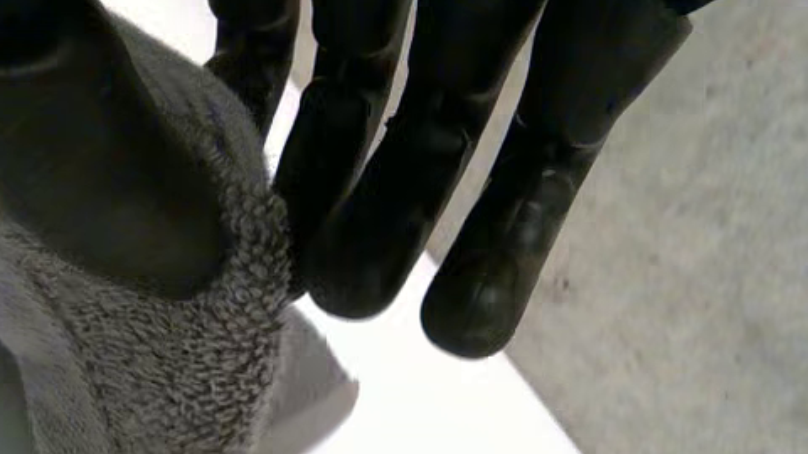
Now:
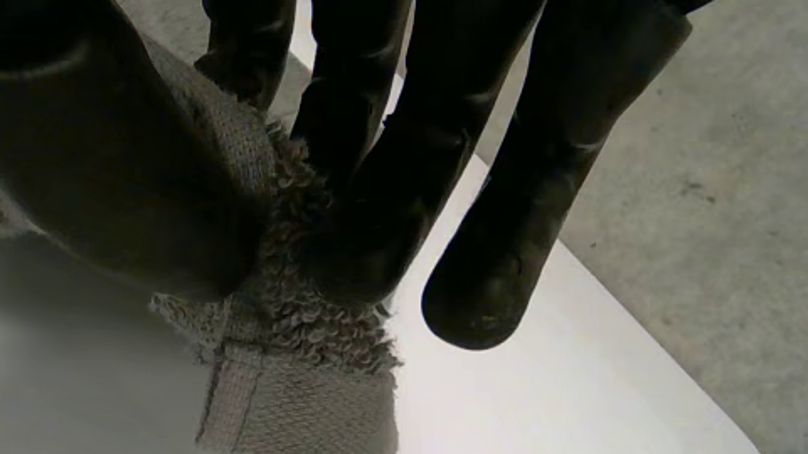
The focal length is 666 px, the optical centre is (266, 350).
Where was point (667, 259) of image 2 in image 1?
out of view
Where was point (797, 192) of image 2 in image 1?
out of view
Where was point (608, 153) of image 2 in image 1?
[673, 411]
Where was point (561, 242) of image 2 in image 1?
out of view
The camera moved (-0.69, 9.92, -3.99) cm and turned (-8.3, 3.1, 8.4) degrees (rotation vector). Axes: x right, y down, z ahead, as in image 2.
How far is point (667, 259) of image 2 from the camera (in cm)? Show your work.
Match in image 1: out of view, so can't triangulate
Estimated depth ≈ 58.5 cm
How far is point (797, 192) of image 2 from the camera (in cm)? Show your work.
Match in image 1: out of view, so can't triangulate
Estimated depth ≈ 52.4 cm
